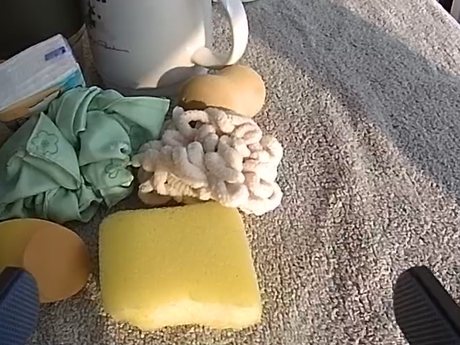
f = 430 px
1. Would a depth camera at this viewpoint give the white mug at (x=148, y=14) a greater depth reading than the small yellow sponge block at (x=172, y=266)?
yes
2. To slide the white mug at (x=148, y=14) away from the centre of the photo, which side of it should I push, left or right?
right
3. Which wording, farther from or closer to, turns 'the white mug at (x=148, y=14) is ___ the lens than the small yellow sponge block at (x=172, y=266)' into an incorrect statement?
closer to
4. In a horizontally flipped print of this photo, which half, left or right, should you tell a friend to check for the white mug at (x=148, y=14)?
right
5. Using top-left origin pixel coordinates, which of the small yellow sponge block at (x=172, y=266) or the white mug at (x=148, y=14) has the maximum vertical coordinate?
the small yellow sponge block
6. Pushing a blind up over this picture from the bottom, which disappears first: the white mug at (x=148, y=14) or the small yellow sponge block at (x=172, y=266)?
the small yellow sponge block
